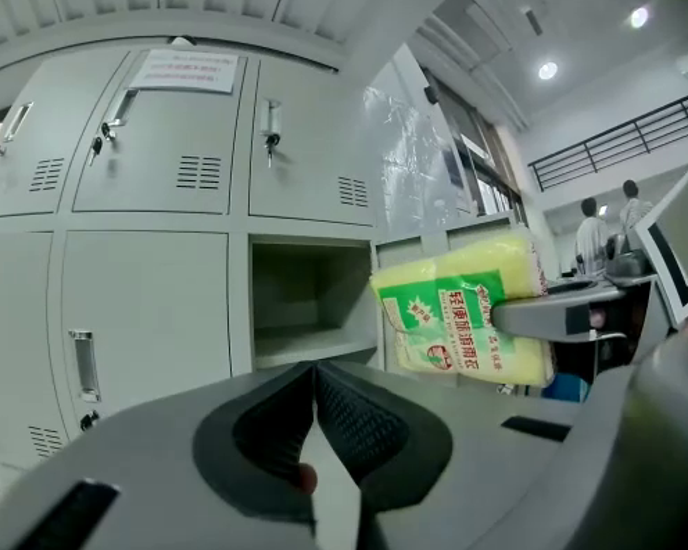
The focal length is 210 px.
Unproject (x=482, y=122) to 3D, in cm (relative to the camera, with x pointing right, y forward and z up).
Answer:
(352.5, 402.7, 361.0)

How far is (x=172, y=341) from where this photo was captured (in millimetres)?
220

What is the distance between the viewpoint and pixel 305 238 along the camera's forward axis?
35.0 centimetres

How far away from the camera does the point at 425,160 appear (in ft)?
2.205

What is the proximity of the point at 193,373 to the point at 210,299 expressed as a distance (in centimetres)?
10.8

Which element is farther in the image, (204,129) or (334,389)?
(204,129)

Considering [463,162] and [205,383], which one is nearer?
[205,383]

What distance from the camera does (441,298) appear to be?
0.189 meters

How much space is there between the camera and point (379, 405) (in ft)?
0.228

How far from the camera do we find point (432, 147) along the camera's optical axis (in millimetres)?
723

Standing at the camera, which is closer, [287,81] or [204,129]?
[204,129]

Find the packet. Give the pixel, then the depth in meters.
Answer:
(461,316), 0.180 meters

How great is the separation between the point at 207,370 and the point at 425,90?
2902 mm

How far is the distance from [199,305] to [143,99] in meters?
0.395

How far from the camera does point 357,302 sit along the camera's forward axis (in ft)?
1.824

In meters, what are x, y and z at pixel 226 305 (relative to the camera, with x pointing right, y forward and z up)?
(-0.164, 0.265, -0.046)

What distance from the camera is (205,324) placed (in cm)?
24.7

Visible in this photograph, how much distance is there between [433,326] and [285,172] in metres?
0.325
